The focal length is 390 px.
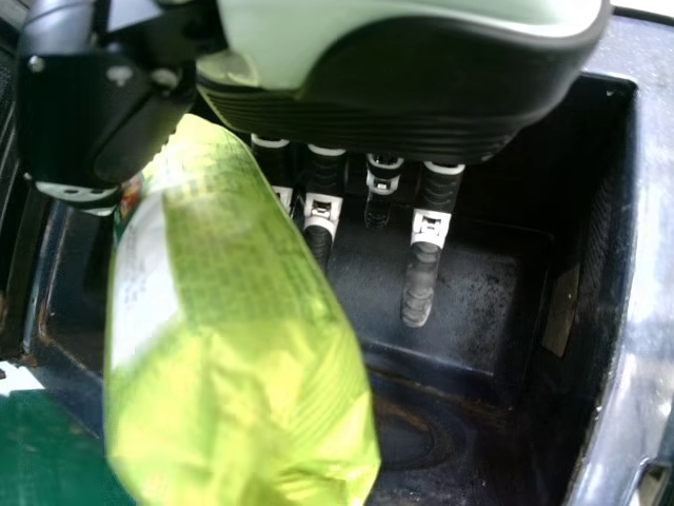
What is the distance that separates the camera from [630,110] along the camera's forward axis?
4.80 inches

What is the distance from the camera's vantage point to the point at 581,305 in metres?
0.17

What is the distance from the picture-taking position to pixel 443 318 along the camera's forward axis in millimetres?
408

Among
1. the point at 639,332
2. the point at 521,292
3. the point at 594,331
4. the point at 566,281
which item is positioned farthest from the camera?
the point at 521,292

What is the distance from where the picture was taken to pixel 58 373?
19.8cm

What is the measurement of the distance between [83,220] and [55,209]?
2.2cm

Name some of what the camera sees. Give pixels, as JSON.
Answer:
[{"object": "packet", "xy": [233, 349]}]

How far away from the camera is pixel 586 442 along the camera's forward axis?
105 mm

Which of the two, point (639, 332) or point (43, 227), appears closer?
point (639, 332)

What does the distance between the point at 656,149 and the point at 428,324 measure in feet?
1.07

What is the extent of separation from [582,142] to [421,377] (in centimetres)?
29.0

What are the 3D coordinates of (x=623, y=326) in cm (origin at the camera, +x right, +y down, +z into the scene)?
(8.2, 2.5, 10.7)

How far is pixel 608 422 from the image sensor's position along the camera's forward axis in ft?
0.34

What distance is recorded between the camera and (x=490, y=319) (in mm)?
389

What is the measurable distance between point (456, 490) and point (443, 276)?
26.5 cm

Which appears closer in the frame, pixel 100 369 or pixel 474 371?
pixel 100 369

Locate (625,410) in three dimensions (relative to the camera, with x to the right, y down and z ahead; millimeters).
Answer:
(81, 51, 101)

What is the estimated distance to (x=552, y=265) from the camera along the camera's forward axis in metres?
0.33
